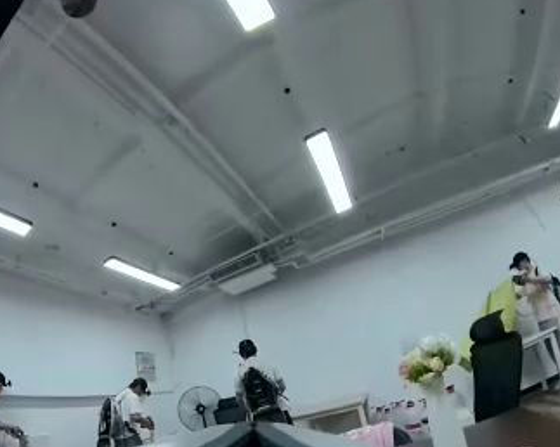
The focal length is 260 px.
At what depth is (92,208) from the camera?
2.675 meters

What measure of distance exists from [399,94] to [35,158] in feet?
12.845

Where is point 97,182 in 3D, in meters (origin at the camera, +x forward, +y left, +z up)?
(2.496, 1.905, 0.524)

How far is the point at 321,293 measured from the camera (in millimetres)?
3867

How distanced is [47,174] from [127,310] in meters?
2.722

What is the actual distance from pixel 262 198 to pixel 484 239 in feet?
10.430

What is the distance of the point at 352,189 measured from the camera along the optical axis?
161.12 inches

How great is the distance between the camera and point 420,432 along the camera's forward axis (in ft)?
7.013

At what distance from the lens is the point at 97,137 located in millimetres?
2183

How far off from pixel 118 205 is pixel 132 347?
8.085 ft

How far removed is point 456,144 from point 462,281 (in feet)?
7.076

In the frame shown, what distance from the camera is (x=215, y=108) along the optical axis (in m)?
2.543

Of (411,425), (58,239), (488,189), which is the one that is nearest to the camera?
(411,425)

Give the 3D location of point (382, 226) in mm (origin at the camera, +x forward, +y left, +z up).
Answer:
(3407, -1341, 0)

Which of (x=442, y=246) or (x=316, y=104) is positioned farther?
(x=442, y=246)

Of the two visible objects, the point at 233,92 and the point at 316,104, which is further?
the point at 316,104

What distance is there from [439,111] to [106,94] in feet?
12.356

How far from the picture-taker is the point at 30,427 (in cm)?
162.3

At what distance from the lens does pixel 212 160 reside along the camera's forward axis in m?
2.879

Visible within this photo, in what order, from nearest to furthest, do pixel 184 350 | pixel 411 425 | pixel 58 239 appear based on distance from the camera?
pixel 411 425
pixel 58 239
pixel 184 350

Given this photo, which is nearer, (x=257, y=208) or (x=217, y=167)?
(x=217, y=167)

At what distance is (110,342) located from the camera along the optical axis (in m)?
3.285

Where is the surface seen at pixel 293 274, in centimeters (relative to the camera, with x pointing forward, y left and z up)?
(421.8, -23.3, -82.3)
